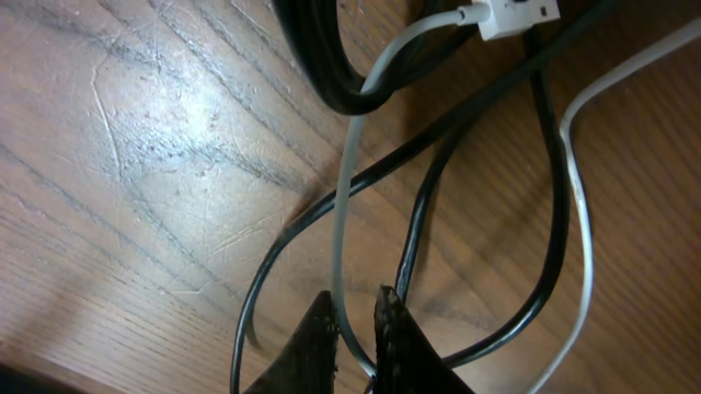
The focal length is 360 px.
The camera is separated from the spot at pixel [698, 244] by 0.160 metres.
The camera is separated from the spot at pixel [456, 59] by 0.121 metres.
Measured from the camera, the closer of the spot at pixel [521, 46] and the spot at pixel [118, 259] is the spot at pixel [521, 46].
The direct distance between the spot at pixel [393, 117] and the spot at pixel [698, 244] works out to 0.154 metres.
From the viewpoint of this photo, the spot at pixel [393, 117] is 0.131 metres away.
